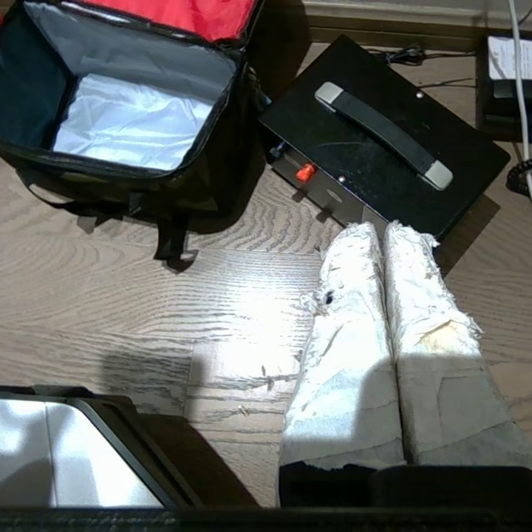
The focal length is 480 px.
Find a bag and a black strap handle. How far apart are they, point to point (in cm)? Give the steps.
Bag: at (108, 106), depth ≈ 74.5 cm
Black strap handle: at (341, 102), depth ≈ 58.6 cm
Gap across the image ≈ 36.7 cm
Depth gap = 74.5 - 58.6 = 15.9 cm
Total distance = √(gap across the image² + depth gap²) = √(36.7² + 15.9²) = 40.0 cm
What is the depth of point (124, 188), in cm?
58.0
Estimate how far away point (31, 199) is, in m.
0.712
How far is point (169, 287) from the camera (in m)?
0.681
